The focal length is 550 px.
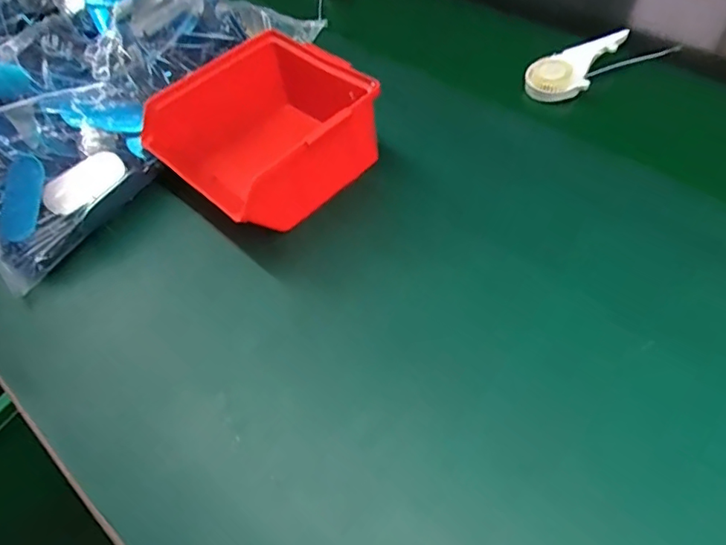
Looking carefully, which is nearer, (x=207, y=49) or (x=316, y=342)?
(x=316, y=342)

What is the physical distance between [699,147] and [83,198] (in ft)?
1.480

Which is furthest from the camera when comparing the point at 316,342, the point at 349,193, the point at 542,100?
the point at 542,100

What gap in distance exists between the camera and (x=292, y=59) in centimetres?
43.3

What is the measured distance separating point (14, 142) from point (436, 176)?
11.61 inches

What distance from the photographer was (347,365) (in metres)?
0.359

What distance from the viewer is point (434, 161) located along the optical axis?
15.74 inches

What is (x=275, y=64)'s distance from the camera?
0.425 m

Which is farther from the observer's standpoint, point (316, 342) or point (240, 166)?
point (240, 166)

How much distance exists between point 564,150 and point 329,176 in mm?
186

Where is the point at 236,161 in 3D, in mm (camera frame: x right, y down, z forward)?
(-103, -91, 446)

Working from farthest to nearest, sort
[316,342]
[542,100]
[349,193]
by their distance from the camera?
[542,100], [349,193], [316,342]

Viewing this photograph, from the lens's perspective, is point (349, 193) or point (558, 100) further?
point (558, 100)

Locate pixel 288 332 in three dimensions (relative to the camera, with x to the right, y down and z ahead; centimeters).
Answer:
(-4.8, 3.8, 34.7)

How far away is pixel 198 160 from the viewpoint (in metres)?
0.418

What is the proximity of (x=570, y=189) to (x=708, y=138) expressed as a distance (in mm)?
116

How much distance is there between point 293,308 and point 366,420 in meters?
0.091

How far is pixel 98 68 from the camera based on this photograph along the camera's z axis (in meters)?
0.395

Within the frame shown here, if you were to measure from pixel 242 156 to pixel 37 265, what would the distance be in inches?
6.72

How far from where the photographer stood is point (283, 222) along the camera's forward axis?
1.217 ft

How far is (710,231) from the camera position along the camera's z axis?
1.217 feet

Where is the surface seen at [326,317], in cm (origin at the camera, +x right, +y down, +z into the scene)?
(-2.4, 2.9, 35.5)

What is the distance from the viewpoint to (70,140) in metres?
0.385
